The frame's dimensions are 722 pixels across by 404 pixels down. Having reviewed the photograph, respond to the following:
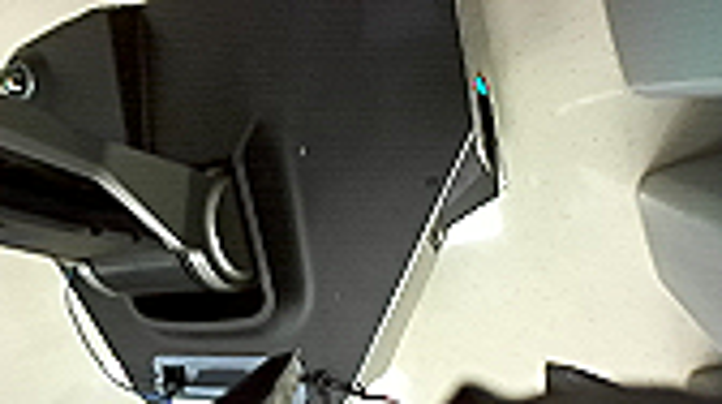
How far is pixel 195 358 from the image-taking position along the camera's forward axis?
470 millimetres

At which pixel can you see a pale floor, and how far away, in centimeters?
(560,247), 63.2 centimeters

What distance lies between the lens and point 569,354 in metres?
0.659

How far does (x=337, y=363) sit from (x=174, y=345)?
22.4cm

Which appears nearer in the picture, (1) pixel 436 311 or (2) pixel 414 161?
(2) pixel 414 161

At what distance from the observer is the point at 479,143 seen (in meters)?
0.355

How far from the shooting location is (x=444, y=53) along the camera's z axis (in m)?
0.352

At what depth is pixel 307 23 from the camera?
0.390 m

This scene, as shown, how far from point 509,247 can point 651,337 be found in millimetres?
258

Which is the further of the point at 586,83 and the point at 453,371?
the point at 453,371

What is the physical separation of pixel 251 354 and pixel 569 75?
585 millimetres

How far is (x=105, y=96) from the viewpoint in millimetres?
496

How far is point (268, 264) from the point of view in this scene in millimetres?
410

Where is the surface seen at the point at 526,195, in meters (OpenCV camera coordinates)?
(0.271, -0.010, 0.633)

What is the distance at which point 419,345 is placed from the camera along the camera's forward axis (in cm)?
73.5

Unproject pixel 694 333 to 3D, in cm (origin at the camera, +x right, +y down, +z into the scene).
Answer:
(51.8, 20.4, 60.1)

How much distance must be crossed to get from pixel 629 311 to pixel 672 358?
0.099m

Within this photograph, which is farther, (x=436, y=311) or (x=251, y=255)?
(x=436, y=311)
